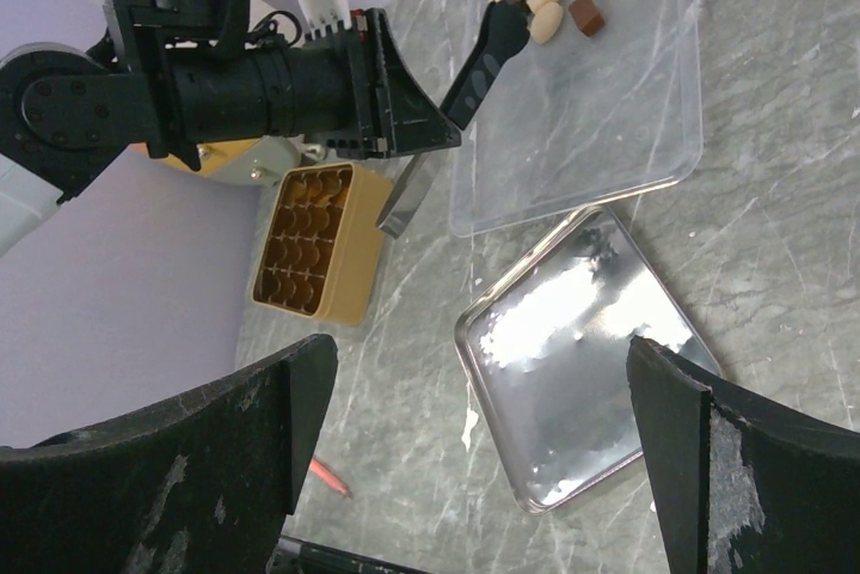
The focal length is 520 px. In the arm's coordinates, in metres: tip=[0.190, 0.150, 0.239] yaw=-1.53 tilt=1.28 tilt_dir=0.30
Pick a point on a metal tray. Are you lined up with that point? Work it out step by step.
Metal tray: pixel (545, 331)
Spot straight below the gripper: (747, 403)
Error right in the image ≈ -0.146 m
Error up in the image ≈ 0.066 m
Image right, in the arm's axes = (cos(yaw), sin(yaw)) = (cos(-1.53), sin(-1.53)) = (0.041, -0.999)
Image up, in the arm's axes = (-sin(yaw), cos(yaw)) = (0.999, 0.041)
Move = error right · image right + error up · image up = -0.146 · (0.041, -0.999) + 0.066 · (0.999, 0.041) = (0.060, 0.149) m
Target = tip + move = (0.190, 0.150) + (0.060, 0.149) = (0.250, 0.299) m
Length of the move = √(0.060² + 0.149²) = 0.161 m
Lined up (within 0.02 m)? 0.161 ≥ 0.02, so no
